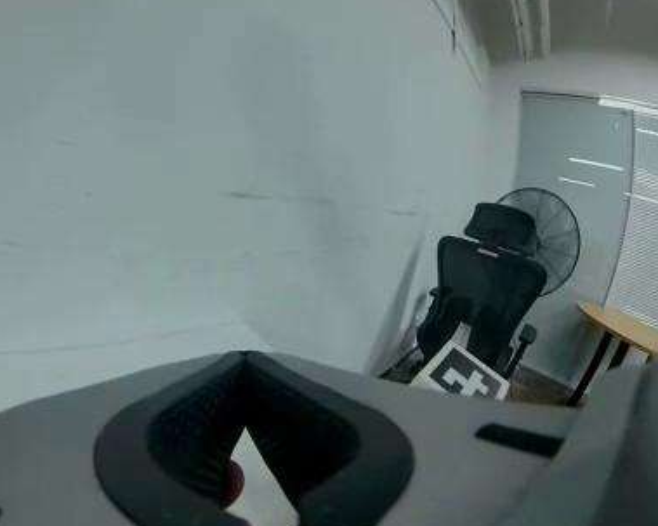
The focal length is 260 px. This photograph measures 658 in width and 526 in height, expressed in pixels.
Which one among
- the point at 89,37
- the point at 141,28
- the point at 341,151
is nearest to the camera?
the point at 89,37

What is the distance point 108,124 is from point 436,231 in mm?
1594

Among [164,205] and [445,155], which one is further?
[445,155]

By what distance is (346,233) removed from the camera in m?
0.834

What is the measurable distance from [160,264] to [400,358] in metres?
1.802

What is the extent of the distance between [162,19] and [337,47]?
0.466 metres

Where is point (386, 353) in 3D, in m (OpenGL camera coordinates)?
(0.345, -0.525, -1.576)

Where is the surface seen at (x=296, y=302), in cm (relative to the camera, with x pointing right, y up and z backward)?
(-9.2, -11.6, -75.9)

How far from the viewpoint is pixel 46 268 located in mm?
255

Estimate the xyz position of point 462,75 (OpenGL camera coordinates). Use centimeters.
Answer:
(90.5, 109.7, -139.9)

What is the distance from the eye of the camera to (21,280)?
227 millimetres

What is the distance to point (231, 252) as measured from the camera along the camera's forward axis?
0.530 metres

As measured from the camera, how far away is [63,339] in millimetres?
305

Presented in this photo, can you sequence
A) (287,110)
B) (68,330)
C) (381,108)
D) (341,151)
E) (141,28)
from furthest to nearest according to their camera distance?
(381,108)
(341,151)
(287,110)
(68,330)
(141,28)

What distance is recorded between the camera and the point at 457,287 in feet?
4.455

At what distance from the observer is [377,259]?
41.58 inches

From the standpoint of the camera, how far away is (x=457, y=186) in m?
1.680

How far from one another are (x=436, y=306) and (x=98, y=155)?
1.554m

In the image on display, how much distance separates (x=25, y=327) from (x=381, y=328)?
4.432ft

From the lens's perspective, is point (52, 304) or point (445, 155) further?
point (445, 155)

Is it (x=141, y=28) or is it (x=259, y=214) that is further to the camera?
(x=259, y=214)

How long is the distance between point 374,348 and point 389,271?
17.44 inches

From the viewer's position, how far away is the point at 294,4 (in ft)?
1.431
